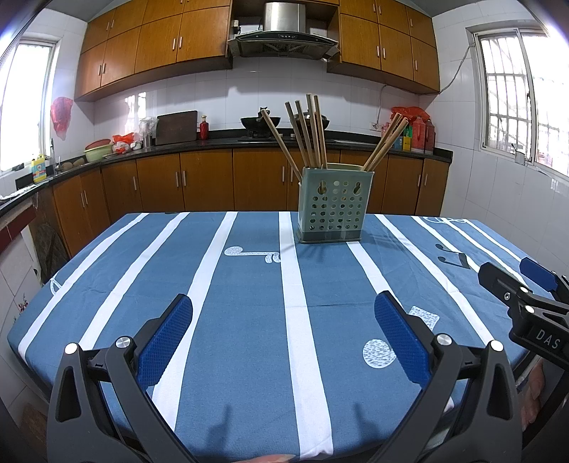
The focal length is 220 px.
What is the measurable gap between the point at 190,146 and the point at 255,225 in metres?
1.19

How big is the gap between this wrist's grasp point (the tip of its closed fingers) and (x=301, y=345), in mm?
119

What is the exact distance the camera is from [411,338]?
6.9 cm

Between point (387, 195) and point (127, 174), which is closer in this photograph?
point (127, 174)

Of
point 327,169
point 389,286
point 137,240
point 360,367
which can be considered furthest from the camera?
point 137,240

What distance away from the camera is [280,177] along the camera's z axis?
4.961 ft

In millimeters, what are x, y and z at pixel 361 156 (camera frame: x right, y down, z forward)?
(583, -558, 1503)

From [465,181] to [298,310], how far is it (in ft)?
6.72

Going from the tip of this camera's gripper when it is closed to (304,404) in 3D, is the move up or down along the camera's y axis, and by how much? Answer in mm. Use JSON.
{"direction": "down", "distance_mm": 116}

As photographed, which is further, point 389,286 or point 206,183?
point 206,183

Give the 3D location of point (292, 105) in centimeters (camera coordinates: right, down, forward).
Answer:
(8.2, -116.2, 179.2)

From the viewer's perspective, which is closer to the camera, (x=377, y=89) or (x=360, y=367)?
(x=360, y=367)

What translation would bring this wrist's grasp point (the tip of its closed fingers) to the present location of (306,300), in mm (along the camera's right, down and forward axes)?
(30, 55, 146)

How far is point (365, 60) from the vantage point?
4.367 ft

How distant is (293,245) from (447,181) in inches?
81.17

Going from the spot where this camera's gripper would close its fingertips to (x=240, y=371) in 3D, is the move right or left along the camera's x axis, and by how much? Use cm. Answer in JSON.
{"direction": "left", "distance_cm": 4.2}

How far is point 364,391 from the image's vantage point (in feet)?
0.51

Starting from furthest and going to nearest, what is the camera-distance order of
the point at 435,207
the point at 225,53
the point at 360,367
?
1. the point at 435,207
2. the point at 225,53
3. the point at 360,367

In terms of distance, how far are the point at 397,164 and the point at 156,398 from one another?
1.89m

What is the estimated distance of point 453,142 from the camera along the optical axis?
1481 mm

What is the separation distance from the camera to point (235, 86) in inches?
65.26

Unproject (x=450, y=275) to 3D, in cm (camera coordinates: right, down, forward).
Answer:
(30.8, 8.1, 31.4)

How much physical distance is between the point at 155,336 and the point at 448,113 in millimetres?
2445

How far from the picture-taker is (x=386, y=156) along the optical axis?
151.8cm

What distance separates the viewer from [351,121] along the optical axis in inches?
74.84

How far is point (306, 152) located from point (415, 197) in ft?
5.83

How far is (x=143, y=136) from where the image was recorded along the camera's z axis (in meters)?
1.63
